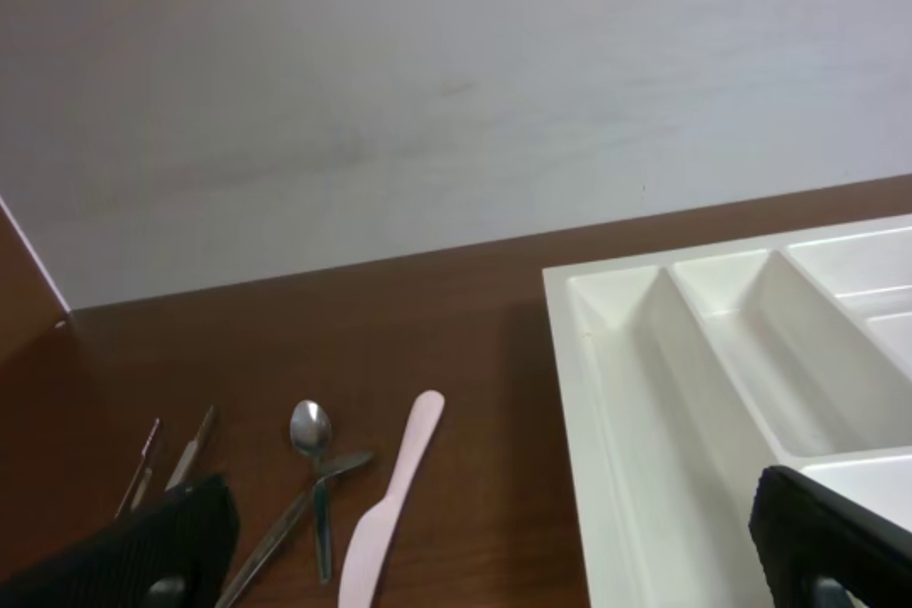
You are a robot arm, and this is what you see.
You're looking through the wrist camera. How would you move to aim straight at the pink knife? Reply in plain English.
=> 7.0 cm left and 17.7 cm down to line up with the pink knife.
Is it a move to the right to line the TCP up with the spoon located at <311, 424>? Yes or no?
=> No
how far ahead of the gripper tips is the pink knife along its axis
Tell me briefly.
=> 14.2 cm more.
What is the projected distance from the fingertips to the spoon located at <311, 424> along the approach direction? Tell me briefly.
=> Approximately 22.5 cm.
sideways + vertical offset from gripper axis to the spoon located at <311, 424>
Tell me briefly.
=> Move the gripper 12.6 cm left and 16.2 cm down.
